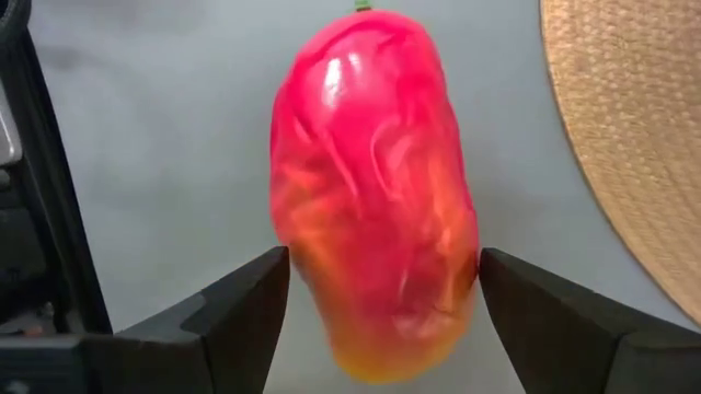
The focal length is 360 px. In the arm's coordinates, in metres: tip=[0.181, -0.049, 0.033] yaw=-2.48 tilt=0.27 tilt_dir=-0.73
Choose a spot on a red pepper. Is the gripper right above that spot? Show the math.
Red pepper: at (375, 197)
Going straight down, the gripper lands at: (386, 262)
Error right in the image ~ -0.004 m
Error up in the image ~ 0.021 m
Image right, in the arm's axes = (cos(yaw), sin(yaw)) = (cos(-2.48), sin(-2.48)) = (-0.789, -0.614)
Image up, in the arm's axes = (-sin(yaw), cos(yaw)) = (0.614, -0.789)
Move = error right * image right + error up * image up = -0.004 * (-0.789, -0.614) + 0.021 * (0.614, -0.789) = (0.016, -0.014) m
Goal = tip + move = (0.181, -0.049) + (0.016, -0.014) = (0.197, -0.063) m
Length of the move = sqrt(0.016**2 + (-0.014)**2) = 0.021 m
Lined up (within 0.02 m)? 0.021 >= 0.02, so no
